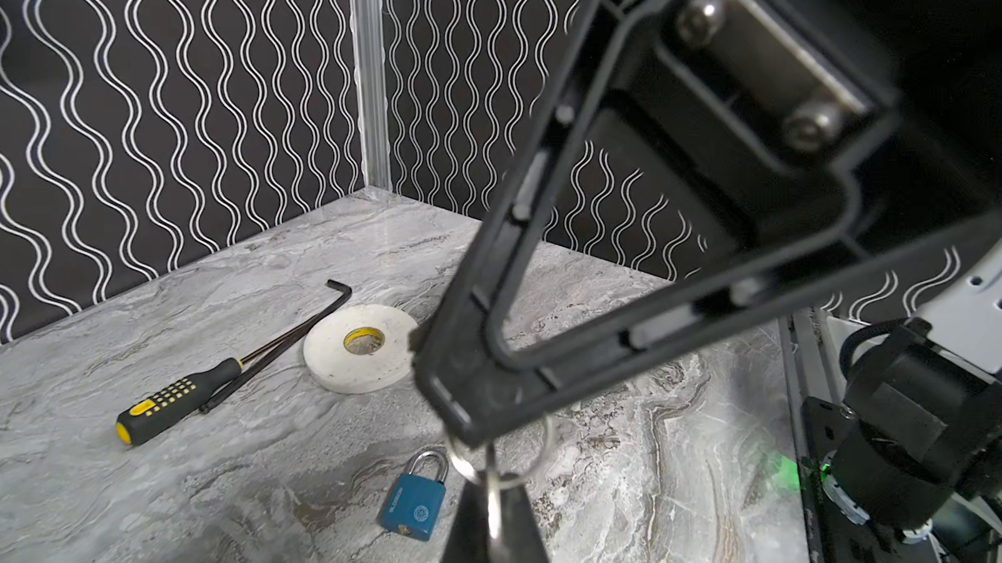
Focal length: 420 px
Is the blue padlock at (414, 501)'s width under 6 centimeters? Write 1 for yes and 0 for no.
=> 1
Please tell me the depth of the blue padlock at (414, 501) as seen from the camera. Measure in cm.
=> 30
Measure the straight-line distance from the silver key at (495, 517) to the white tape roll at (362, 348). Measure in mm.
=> 398
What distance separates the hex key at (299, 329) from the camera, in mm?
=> 457
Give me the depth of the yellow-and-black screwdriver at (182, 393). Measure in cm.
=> 35
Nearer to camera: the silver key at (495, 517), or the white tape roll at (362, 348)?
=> silver key
